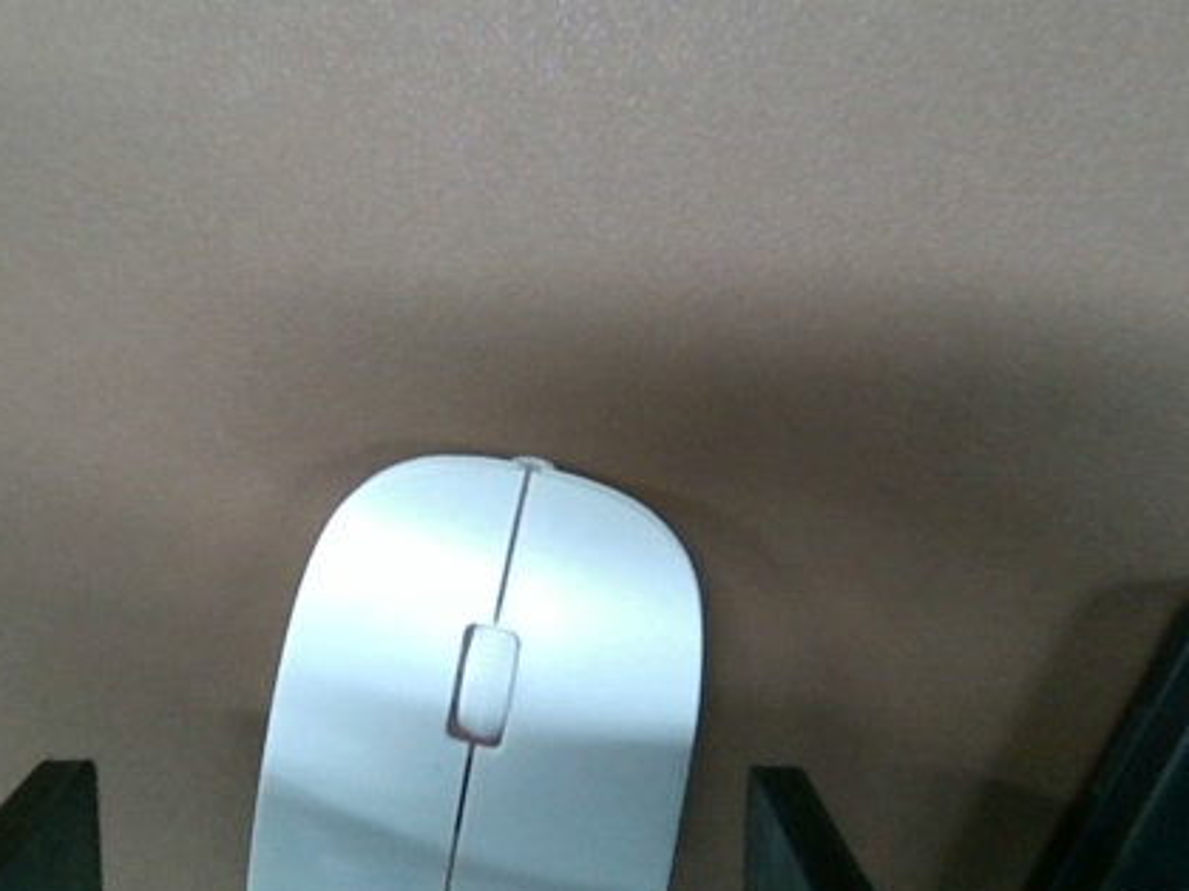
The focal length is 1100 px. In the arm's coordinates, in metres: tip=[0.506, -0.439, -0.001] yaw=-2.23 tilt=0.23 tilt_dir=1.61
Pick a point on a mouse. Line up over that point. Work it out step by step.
Mouse: at (478, 750)
Going straight down, the gripper lands at: (425, 791)
Offset right in the picture: about 0.010 m
Offset up in the picture: about 0.014 m
Picture right, in the arm's axes = (cos(yaw), sin(yaw)) = (cos(-2.23), sin(-2.23)) = (-0.612, -0.790)
Picture up, in the arm's axes = (-sin(yaw), cos(yaw)) = (0.790, -0.612)
Move = offset right * picture right + offset up * picture up = 0.010 * (-0.612, -0.790) + 0.014 * (0.790, -0.612) = (0.005, -0.016) m
New position = tip + move = (0.506, -0.439) + (0.005, -0.016) = (0.511, -0.455) m
Length of the move = sqrt(0.005^2 + (-0.016)^2) = 0.017 m
Lined up to begin with (within 0.02 m)? 0.017 < 0.02, so yes
